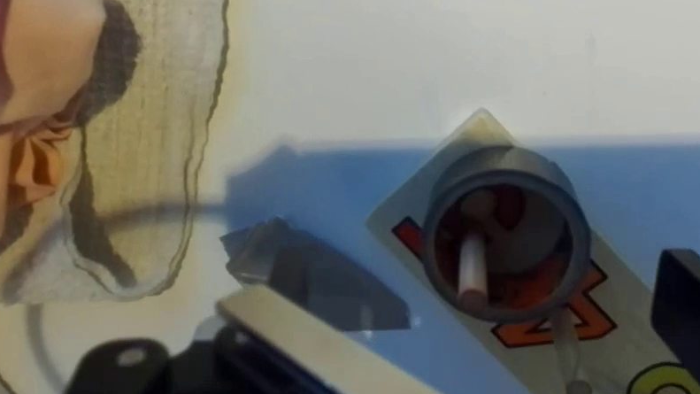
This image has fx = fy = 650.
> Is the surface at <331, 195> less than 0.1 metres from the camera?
no
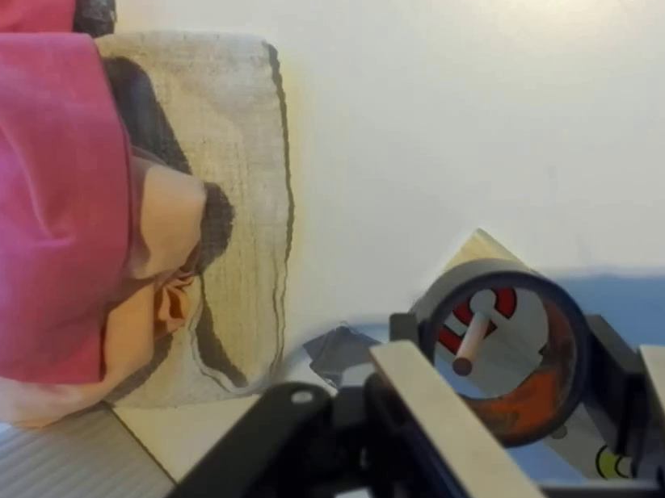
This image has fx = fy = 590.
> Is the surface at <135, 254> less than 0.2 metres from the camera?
no
